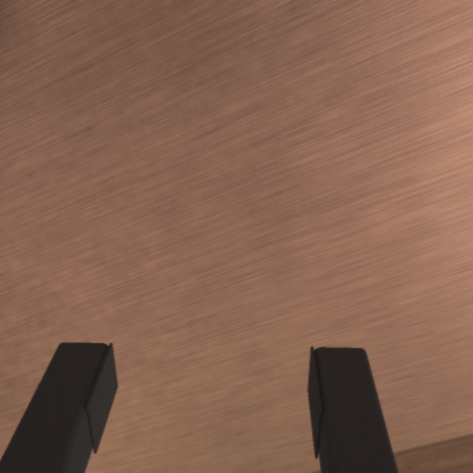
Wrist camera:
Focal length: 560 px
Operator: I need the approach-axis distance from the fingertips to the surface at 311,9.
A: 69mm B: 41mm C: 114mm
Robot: A
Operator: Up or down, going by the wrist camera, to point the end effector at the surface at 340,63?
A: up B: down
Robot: A
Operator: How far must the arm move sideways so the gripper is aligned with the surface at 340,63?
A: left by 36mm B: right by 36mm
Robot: B
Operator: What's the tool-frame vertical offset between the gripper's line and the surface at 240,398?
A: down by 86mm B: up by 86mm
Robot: A
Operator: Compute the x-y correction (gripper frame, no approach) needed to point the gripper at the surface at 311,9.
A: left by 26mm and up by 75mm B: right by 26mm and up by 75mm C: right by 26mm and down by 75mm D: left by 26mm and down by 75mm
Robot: B
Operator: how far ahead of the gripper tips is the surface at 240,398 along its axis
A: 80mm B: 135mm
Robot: A
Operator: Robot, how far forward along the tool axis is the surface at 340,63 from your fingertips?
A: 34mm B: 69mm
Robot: B
